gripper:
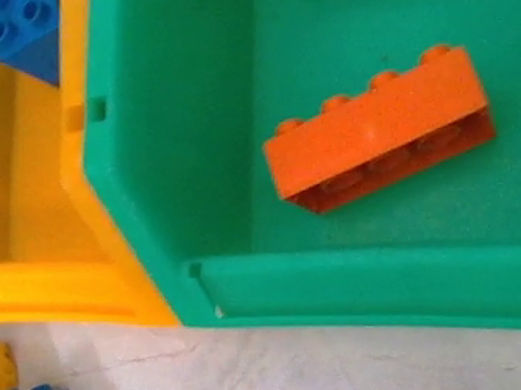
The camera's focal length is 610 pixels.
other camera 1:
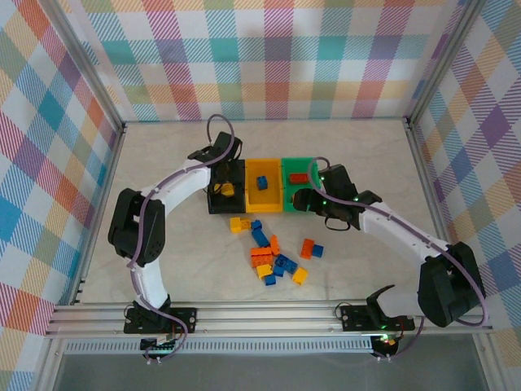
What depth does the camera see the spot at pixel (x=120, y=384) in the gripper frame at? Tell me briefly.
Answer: Looks like 24.2cm.
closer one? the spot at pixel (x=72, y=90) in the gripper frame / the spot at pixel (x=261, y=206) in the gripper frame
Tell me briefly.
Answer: The spot at pixel (x=72, y=90) in the gripper frame, by the look of it.
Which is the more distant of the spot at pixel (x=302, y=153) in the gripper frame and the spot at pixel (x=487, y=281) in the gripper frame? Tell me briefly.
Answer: The spot at pixel (x=302, y=153) in the gripper frame is further.
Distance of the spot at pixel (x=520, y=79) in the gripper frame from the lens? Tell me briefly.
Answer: 19.0cm or so.
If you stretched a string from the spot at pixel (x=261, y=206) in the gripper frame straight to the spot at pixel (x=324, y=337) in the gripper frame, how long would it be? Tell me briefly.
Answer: roughly 5.1cm
